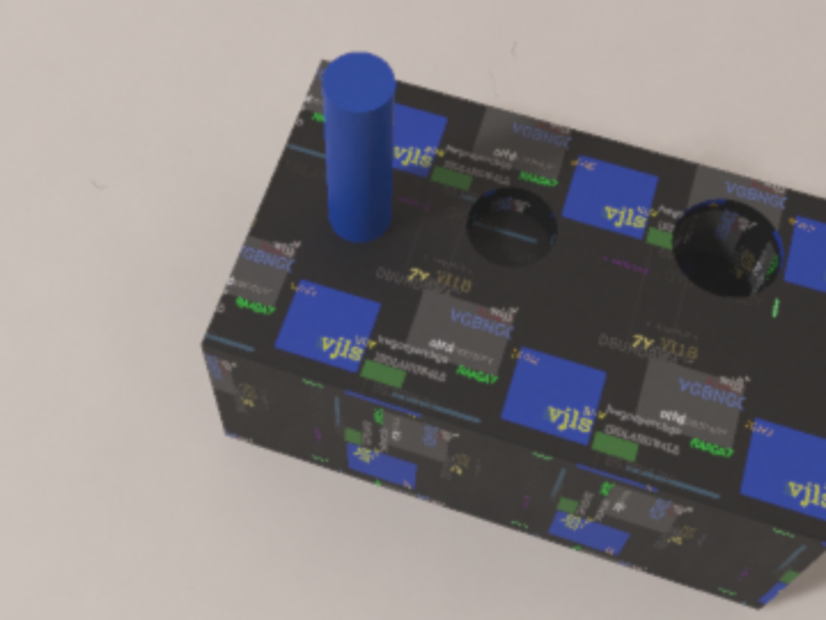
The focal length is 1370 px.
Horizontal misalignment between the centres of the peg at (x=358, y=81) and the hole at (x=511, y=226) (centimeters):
3.6
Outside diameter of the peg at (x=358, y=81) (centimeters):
1.5
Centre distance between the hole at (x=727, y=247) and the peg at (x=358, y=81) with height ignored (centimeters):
8.6
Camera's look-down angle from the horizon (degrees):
66
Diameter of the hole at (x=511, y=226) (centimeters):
2.1
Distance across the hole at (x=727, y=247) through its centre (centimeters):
2.6
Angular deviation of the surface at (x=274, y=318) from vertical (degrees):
90
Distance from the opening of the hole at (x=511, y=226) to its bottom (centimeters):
1.2
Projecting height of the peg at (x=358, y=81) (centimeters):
5.6
